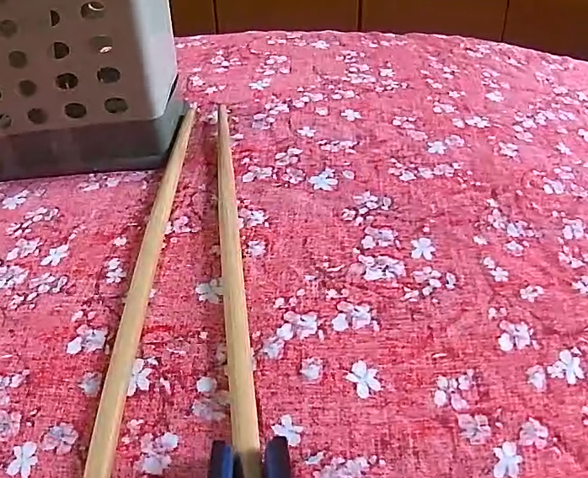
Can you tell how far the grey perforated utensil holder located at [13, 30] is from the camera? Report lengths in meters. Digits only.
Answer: 0.163
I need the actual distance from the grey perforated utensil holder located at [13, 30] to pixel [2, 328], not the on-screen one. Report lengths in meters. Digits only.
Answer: 0.110
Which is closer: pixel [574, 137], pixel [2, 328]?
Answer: pixel [2, 328]
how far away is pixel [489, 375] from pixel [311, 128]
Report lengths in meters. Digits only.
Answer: 0.136
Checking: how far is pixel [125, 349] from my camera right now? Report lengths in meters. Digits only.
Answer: 0.138
